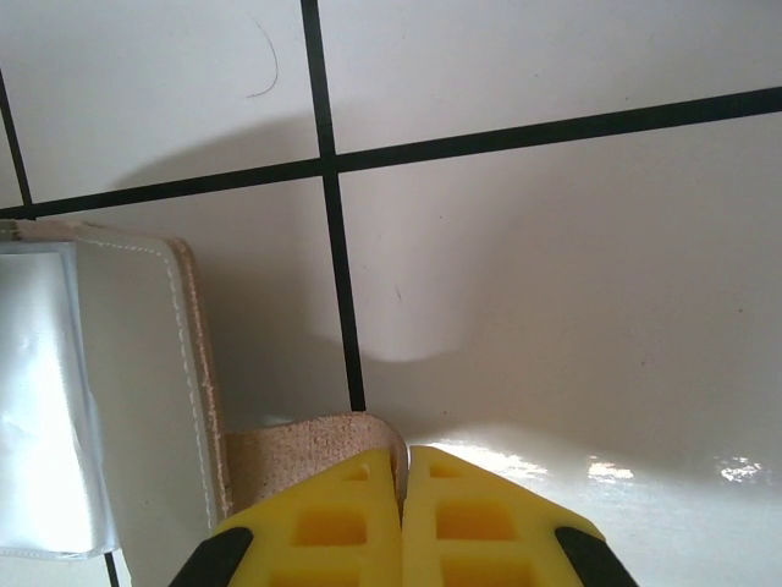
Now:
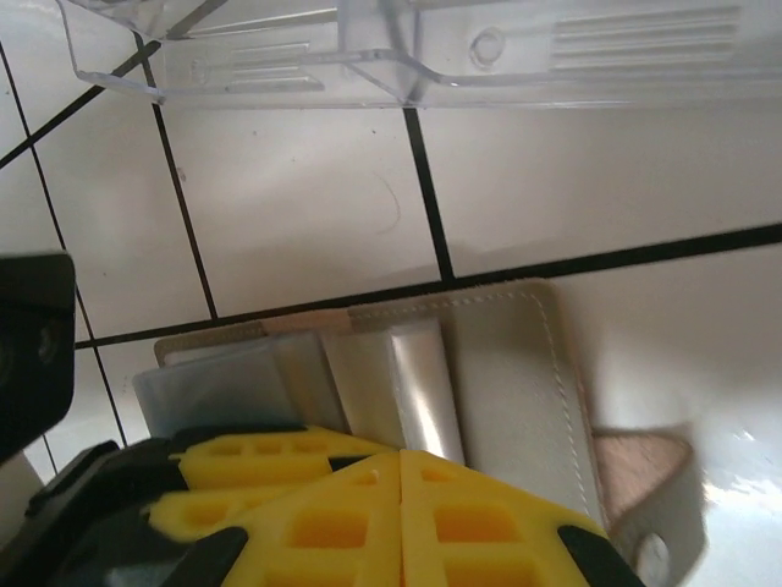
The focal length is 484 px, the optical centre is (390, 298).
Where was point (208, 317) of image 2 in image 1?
[21, 202]
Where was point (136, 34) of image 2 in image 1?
out of view
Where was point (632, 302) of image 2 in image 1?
[533, 187]
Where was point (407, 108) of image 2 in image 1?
out of view
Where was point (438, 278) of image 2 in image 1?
[316, 155]
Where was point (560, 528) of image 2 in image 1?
on the gripper
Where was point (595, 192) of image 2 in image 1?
[506, 53]
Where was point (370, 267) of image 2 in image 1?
[236, 139]
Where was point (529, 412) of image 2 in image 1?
[408, 319]
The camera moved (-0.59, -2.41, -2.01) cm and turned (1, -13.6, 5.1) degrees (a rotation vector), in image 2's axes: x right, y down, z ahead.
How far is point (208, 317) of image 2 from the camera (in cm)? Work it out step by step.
Same point in image 1: (21, 202)
Lens distortion: small
Corrected for the turn = (21, 202) rotated by (-1, 13.6, -5.1) degrees = (172, 247)
Parallax in y = 247 - 317 = -70 px
Pixels from centre = 247 - 298 = -51 px
Depth = (focal length × move down - pixels from centre × move ahead) / parallax = (484 × (-2.41) - (-51) × (-2.01)) / (-70) = (-1166.44 - 102.51) / (-70) = -1268.95 / (-70) = 18.1 cm
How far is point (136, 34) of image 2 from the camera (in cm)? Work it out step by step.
Same point in image 1: out of view, so can't triangulate
Depth by eye ≈ 17.0 cm
